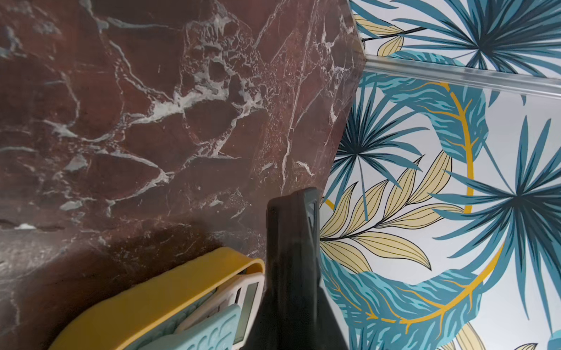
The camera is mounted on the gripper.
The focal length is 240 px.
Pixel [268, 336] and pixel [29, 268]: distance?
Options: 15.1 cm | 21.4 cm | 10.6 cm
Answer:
21.4 cm
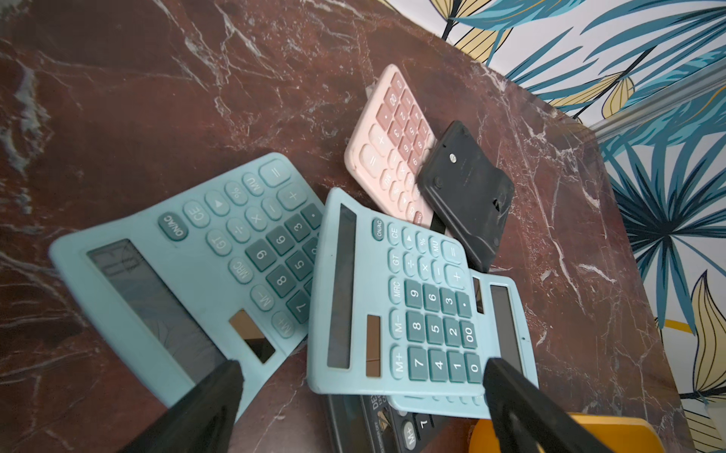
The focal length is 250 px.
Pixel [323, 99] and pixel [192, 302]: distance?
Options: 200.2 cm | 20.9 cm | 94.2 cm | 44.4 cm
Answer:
20.9 cm
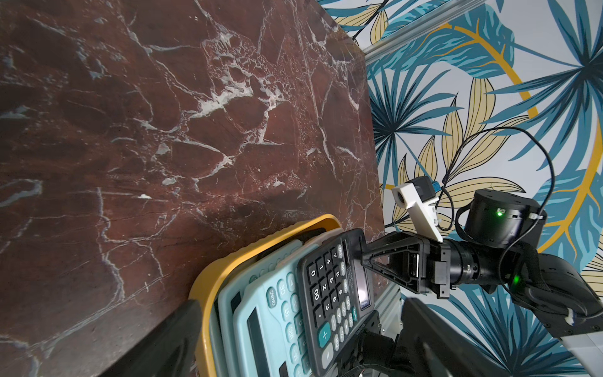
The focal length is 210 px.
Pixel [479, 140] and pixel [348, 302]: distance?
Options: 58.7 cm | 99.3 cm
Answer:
58.7 cm
